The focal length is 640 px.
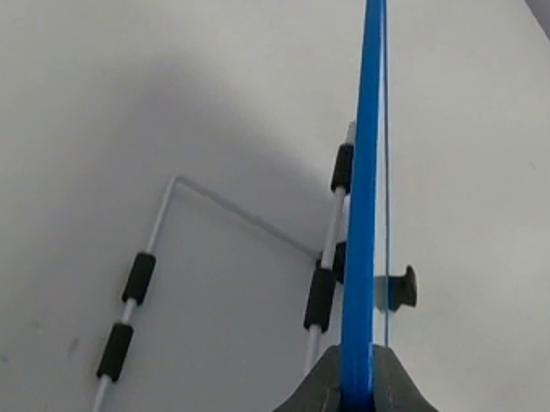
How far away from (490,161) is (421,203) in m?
0.157

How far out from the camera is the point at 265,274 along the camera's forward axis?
38.4 centimetres

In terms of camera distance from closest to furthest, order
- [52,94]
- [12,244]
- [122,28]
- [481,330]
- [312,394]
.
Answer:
[312,394], [12,244], [52,94], [122,28], [481,330]

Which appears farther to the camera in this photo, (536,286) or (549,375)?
(536,286)

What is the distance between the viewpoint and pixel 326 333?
38.4 centimetres

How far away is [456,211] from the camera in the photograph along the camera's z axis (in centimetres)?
54.2

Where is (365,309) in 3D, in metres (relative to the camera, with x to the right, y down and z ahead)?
(0.018, 0.020, 0.125)

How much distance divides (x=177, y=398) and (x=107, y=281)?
0.068m

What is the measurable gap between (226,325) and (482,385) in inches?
8.14

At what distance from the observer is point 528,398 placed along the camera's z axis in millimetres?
458

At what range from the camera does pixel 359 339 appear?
120 mm

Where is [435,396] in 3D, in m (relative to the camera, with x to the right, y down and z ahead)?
(0.107, 0.127, 0.407)

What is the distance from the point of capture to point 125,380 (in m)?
0.307

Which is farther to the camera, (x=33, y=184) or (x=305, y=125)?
(x=305, y=125)

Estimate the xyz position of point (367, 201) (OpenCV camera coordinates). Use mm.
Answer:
(21, -1, 146)

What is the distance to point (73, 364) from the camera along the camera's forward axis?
299 millimetres

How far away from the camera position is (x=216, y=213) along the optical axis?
1.275 ft

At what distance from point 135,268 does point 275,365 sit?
0.092 m

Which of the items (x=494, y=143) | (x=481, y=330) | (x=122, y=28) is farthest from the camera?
(x=494, y=143)

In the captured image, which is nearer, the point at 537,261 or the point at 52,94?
the point at 52,94

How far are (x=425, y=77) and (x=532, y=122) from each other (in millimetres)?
194

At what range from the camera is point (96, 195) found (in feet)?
1.156

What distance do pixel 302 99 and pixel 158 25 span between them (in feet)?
0.375
